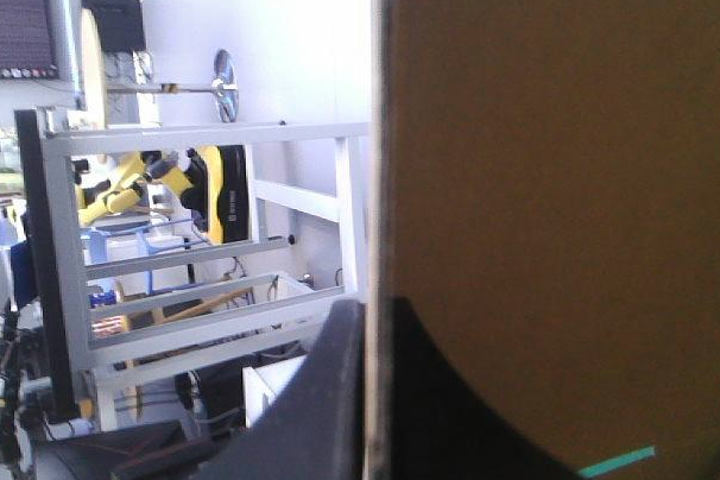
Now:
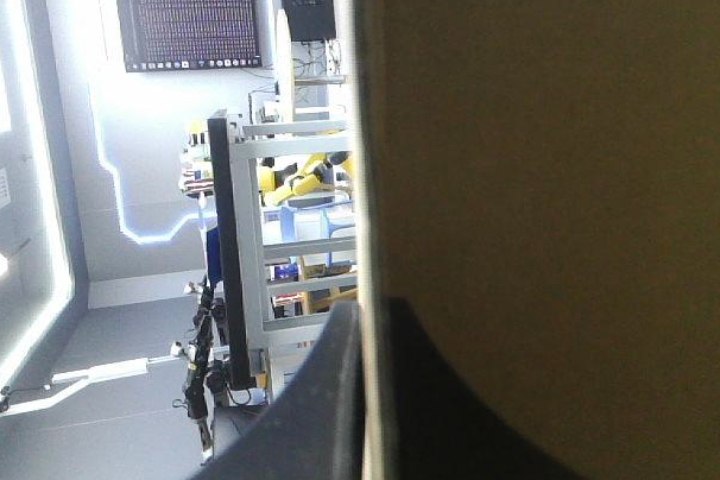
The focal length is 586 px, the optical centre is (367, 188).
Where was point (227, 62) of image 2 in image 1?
[16, 72]
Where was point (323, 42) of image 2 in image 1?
[132, 54]
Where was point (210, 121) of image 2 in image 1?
[16, 115]
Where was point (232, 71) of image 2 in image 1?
[22, 83]
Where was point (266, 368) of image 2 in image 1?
[92, 394]
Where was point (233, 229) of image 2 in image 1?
[49, 237]
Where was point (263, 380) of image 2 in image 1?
[88, 408]
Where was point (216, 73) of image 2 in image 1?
[2, 84]
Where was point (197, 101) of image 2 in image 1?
out of view
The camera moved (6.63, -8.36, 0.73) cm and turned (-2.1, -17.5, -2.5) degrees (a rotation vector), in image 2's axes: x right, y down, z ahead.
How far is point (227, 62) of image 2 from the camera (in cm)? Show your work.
In image 1: (16, 72)
Lens distortion: small
Without the rotation = (16, 72) rotated by (2.1, 17.5, 2.5) degrees = (230, 54)
Parallax in y = 54 - 62 = -8 px, too small to triangulate
Depth by eye ≈ 639.9 cm
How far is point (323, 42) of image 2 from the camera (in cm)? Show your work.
In image 1: (132, 54)
Lens distortion: small
Without the rotation = (132, 54) rotated by (2.1, 17.5, 2.5) degrees = (327, 35)
Parallax in y = 35 - 42 = -7 px, too small to triangulate
Depth by eye ≈ 645.4 cm
